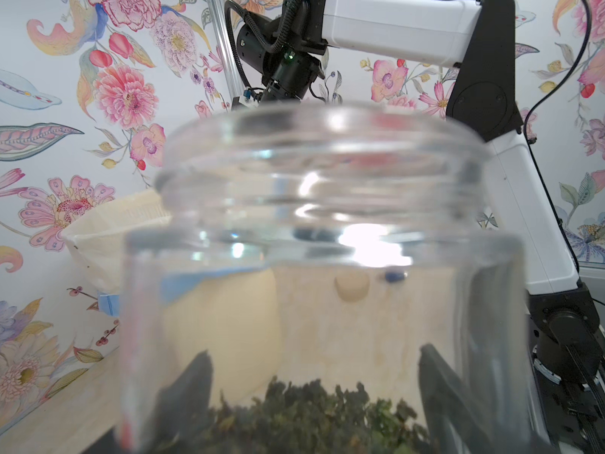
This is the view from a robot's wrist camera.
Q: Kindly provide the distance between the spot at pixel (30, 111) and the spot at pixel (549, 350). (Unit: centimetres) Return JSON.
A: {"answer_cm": 88.2}
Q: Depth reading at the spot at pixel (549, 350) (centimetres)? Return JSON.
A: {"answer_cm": 31.9}
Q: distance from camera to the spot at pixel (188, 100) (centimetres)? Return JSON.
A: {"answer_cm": 70.4}
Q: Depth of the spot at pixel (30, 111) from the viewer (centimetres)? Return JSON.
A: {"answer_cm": 47.2}
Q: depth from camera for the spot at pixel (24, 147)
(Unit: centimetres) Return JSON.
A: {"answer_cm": 46.9}
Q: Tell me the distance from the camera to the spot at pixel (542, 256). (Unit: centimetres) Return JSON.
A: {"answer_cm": 27.6}
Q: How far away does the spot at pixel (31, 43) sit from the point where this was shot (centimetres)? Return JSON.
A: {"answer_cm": 46.8}
